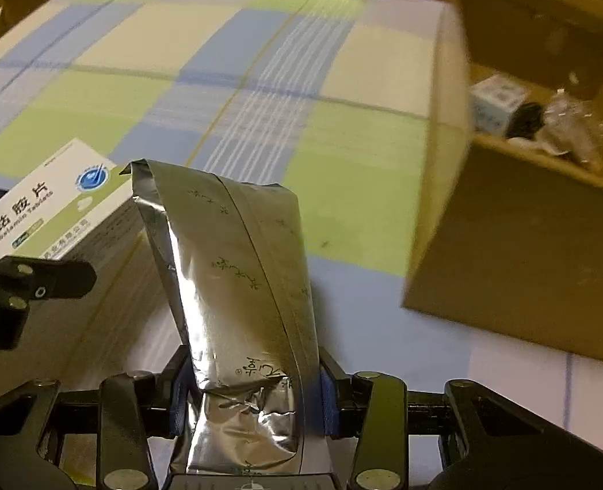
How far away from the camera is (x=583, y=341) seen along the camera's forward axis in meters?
0.22

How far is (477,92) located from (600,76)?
0.24 meters

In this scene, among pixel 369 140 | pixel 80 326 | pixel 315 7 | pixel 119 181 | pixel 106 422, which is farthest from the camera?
pixel 315 7

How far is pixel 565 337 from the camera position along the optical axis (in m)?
0.22

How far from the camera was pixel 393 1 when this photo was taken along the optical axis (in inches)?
20.62

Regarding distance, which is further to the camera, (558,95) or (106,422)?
(558,95)

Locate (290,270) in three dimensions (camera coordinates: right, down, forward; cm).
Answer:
(-0.3, 0.7, 12.5)

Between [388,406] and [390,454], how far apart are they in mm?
17

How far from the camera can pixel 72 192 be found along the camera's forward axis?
19.7 cm

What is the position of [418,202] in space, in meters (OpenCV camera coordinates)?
(0.086, -0.031, 0.307)

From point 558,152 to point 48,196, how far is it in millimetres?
398

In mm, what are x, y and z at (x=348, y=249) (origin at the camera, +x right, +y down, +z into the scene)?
(31, 3, 279)

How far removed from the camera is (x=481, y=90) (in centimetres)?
29.8

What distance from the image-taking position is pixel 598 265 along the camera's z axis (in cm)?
17.0

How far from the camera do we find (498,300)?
0.22m

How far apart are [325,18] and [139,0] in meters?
0.27

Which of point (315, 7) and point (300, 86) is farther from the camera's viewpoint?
point (315, 7)

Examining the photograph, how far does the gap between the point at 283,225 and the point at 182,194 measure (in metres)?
0.03

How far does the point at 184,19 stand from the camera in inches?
18.63

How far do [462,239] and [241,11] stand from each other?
44.1 cm

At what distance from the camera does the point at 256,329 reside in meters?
0.10

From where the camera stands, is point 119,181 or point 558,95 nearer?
point 119,181

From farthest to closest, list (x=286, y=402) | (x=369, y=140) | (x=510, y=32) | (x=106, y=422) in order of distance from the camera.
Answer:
(x=510, y=32)
(x=369, y=140)
(x=286, y=402)
(x=106, y=422)
